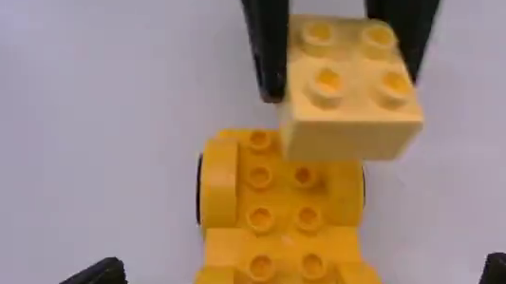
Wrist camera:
Q1. Quick one: depth of the paler yellow block at (x=349, y=106), in cm? Number only.
A1. 9

Q2. Before I do anything, I need to know how wide the paler yellow block at (x=349, y=106) is. Use cm. Number only.
A2. 3

